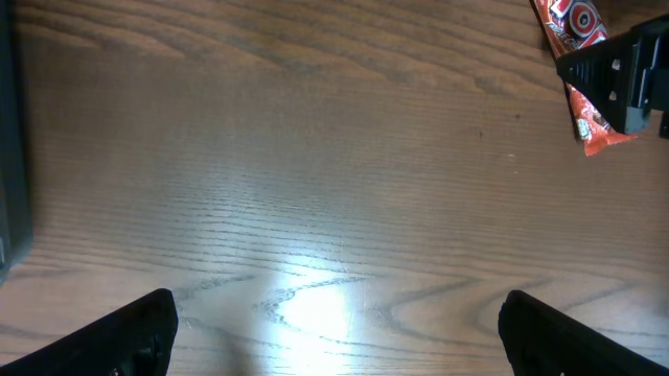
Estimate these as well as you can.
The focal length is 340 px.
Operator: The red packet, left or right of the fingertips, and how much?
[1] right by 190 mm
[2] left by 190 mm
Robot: 1
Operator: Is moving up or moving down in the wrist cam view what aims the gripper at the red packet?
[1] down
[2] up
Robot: 2
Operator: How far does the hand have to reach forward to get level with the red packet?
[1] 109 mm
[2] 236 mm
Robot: 2
